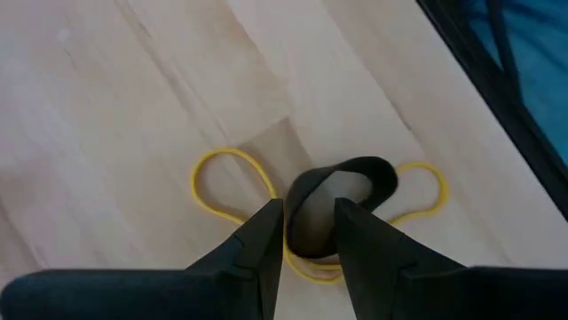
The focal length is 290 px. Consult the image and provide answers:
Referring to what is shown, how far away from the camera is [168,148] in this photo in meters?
0.12

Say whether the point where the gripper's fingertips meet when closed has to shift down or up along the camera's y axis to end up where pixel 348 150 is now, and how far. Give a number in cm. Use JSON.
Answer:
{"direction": "up", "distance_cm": 2.5}

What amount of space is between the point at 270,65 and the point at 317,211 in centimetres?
7.2

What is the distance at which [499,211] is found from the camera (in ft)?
0.49

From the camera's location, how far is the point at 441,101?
153 mm

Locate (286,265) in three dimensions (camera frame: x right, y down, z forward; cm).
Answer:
(0.0, 4.5, 12.6)

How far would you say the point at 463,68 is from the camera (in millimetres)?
159

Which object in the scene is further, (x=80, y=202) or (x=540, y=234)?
(x=540, y=234)

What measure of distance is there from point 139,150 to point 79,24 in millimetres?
62

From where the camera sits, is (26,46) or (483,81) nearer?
(26,46)

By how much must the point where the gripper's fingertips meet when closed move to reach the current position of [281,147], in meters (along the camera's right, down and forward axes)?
(-0.012, -0.026, 0.023)

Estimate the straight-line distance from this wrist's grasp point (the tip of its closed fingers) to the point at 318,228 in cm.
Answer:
2.3

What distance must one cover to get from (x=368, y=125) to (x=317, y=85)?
0.03m

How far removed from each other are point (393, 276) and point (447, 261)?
12 mm

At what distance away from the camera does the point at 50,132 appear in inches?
4.54

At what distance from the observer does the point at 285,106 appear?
0.14 metres

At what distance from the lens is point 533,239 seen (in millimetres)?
152

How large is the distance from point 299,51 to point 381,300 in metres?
0.12

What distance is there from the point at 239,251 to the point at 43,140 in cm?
10.4

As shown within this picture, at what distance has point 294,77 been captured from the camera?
0.14 m

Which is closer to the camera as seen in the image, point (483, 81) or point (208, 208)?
point (208, 208)

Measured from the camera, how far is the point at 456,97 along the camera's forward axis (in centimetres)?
15.5

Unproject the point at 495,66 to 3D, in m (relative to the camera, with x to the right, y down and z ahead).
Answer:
(0.118, -0.054, 0.160)

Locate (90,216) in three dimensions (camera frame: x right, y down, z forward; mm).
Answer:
(-78, 22, 114)

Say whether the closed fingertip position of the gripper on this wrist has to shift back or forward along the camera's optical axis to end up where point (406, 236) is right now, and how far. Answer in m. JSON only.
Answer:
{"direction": "back", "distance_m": 0.036}
